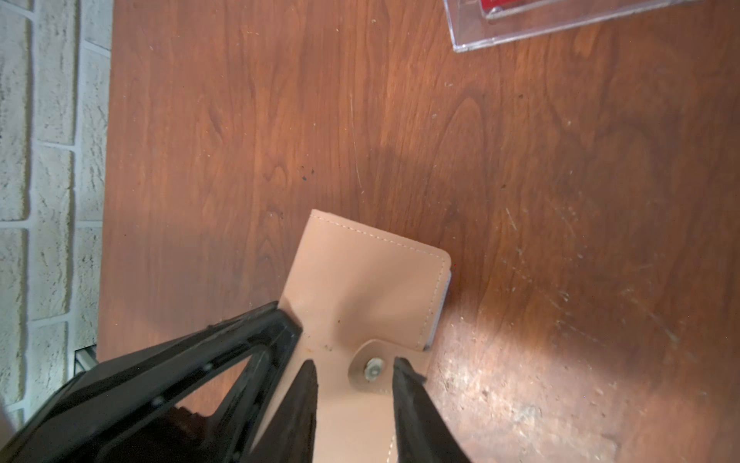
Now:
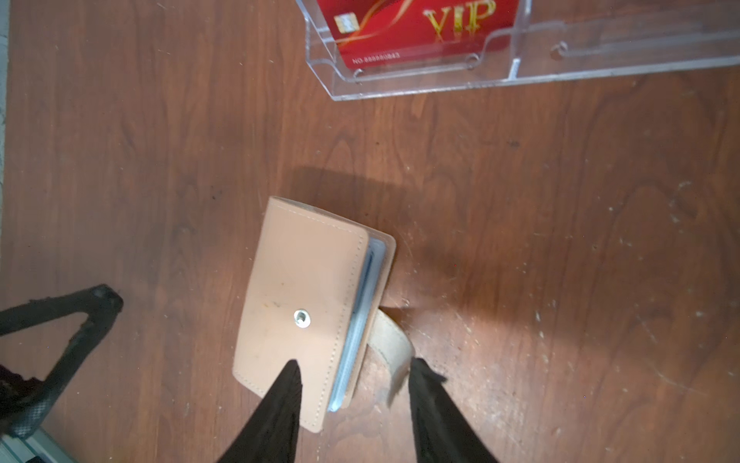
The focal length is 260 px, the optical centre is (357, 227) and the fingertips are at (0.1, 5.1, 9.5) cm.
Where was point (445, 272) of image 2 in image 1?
[632, 257]
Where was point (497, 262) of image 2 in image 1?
[728, 244]
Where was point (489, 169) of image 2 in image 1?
[715, 111]
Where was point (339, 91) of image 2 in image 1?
[465, 39]
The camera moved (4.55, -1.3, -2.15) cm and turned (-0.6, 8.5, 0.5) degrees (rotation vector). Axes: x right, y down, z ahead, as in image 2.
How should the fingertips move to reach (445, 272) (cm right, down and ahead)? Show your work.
Match in image 1: (632, 257)
Lens distortion: small
Without the rotation = (632, 257) rotated by (0.6, -8.5, -0.5) degrees = (561, 249)
Disparity in x = 561 − 445 = 116 px
Pixels from centre = 561 − 357 = 204 px
Depth = (focal length × move right − pixels from centre × move ahead) / disparity = (260 × 4.55 − 204 × (-2.15)) / 116 = (1183 − (-438.6)) / 116 = 1621.6 / 116 = 14.0 cm
Right of the camera ≈ 4.7 cm
Down from the camera ≈ 2.2 cm
From the fingertips = (right, down, depth) − fingertips = (4.7, 2.2, 14.0) − (0.1, 5.1, 9.5) = (4.6, -2.9, 4.5) cm
If I closed now, would that point be between the fingertips? no
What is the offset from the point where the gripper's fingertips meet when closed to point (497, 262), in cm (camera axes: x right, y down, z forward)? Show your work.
Match in image 1: (728, 244)
Lens distortion: small
Without the rotation = (728, 244) rotated by (0.6, -8.5, -0.5) degrees = (631, 236)
Disparity in x = 631 − 497 = 134 px
Pixels from centre = 631 − 357 = 274 px
Depth = (focal length × move right − pixels from centre × move ahead) / disparity = (260 × 4.55 − 274 × (-2.15)) / 134 = (1183 − (-589.1)) / 134 = 1772.1 / 134 = 13.2 cm
Right of the camera ≈ 7.1 cm
Down from the camera ≈ 1.6 cm
From the fingertips = (right, down, depth) − fingertips = (7.1, 1.6, 13.2) − (0.1, 5.1, 9.5) = (7.0, -3.5, 3.7) cm
If I closed now, would that point be between the fingertips? no
